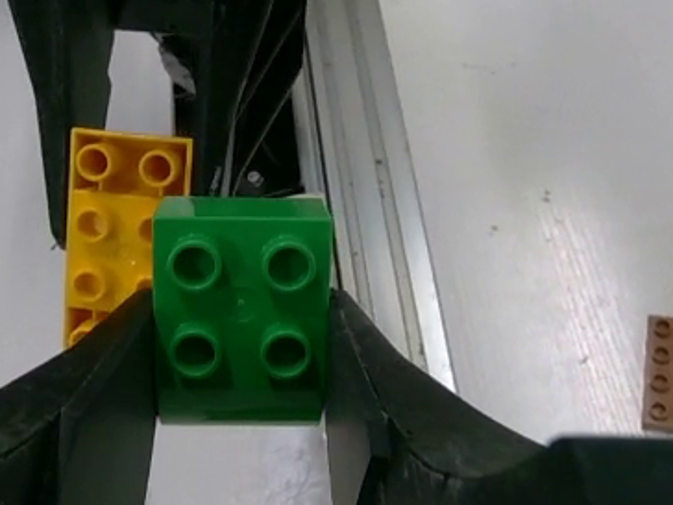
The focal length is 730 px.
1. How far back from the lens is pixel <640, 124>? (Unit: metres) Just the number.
0.500
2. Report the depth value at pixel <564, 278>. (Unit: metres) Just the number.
0.470
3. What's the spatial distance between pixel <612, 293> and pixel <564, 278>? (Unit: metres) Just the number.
0.029
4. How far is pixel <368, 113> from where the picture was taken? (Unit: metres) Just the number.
0.582
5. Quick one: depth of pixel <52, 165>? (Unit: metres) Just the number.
0.184
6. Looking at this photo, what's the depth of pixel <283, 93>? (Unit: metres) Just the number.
0.226
